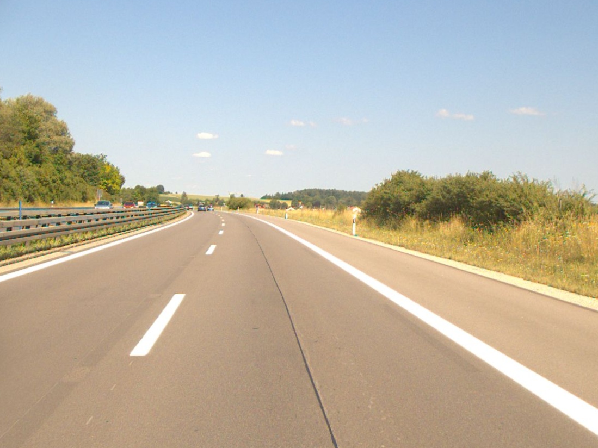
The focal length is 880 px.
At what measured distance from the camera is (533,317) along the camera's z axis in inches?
489

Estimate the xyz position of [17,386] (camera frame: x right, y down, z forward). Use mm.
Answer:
(-2312, 1271, 7186)

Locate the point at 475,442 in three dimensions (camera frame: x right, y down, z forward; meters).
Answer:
(1.15, 1.36, 5.82)

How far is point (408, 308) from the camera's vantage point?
518 inches

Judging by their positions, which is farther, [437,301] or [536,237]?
[536,237]

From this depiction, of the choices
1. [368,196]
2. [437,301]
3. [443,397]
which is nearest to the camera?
[443,397]

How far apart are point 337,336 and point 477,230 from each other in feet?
87.3

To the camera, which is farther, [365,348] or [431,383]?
[365,348]

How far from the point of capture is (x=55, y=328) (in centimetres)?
1050

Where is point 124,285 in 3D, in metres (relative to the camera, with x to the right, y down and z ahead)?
(-3.19, 1.07, 16.04)

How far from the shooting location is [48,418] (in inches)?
242

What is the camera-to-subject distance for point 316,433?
5914 mm

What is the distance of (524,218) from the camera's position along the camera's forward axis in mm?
31365

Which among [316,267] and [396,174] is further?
[396,174]

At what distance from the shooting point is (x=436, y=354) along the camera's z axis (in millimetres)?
9273

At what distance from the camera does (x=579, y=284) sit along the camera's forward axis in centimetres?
1757

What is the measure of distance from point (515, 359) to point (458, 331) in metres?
1.92

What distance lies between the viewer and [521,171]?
3393 centimetres

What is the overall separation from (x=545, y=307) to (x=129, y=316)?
6.40 meters

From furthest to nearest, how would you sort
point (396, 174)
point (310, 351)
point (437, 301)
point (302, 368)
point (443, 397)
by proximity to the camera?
point (396, 174) > point (437, 301) > point (310, 351) > point (302, 368) > point (443, 397)

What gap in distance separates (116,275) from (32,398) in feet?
38.4

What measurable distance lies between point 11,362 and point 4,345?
0.99 meters

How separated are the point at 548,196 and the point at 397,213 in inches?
811
